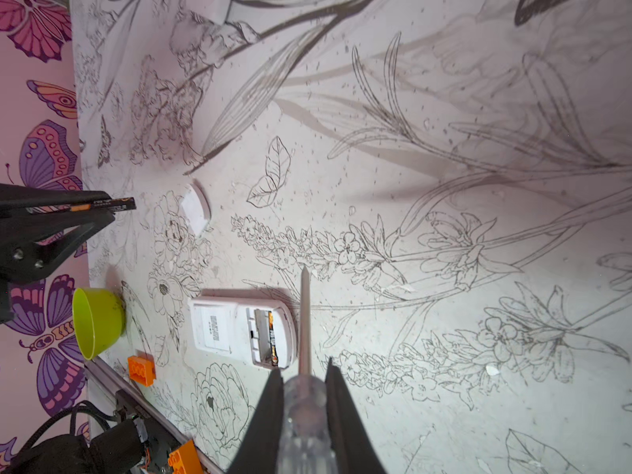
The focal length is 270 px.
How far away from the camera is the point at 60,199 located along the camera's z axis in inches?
7.48

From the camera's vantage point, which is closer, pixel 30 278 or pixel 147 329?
pixel 30 278

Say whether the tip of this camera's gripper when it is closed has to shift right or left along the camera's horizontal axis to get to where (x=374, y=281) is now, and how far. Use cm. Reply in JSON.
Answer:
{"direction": "right", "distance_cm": 4.7}

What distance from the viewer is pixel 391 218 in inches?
7.12

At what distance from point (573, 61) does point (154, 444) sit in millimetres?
583

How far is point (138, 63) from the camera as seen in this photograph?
0.358 m

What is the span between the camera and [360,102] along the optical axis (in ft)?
0.609

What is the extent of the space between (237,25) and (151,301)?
35.8 centimetres

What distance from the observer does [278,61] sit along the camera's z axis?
22.3 centimetres

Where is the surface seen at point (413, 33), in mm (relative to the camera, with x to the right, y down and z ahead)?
(59, -117, 164)

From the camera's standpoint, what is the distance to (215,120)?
0.275m

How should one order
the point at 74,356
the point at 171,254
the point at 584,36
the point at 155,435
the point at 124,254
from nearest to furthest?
the point at 584,36 < the point at 171,254 < the point at 155,435 < the point at 124,254 < the point at 74,356

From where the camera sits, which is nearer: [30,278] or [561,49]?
[561,49]

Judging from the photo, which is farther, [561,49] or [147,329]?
[147,329]

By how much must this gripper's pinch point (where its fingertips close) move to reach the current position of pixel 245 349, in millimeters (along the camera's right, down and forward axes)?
(-61, 50, 155)

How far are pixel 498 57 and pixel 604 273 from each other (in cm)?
11.1

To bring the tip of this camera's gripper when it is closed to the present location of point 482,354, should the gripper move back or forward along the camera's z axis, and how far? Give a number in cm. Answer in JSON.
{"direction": "forward", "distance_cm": 6.3}

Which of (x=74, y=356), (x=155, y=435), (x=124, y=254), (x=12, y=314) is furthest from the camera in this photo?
(x=74, y=356)

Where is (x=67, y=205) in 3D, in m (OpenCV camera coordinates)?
(-0.203, -0.024, 0.208)

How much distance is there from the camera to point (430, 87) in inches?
6.33

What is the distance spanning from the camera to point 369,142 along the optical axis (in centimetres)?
18.5

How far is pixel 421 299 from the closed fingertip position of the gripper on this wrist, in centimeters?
10.8

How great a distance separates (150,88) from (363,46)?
0.312m

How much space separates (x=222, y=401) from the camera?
310mm

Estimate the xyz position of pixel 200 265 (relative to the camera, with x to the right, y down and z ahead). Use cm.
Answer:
(-13.8, 3.1, 31.2)

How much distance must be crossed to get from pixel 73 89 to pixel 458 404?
84.5 cm

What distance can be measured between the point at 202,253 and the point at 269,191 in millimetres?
126
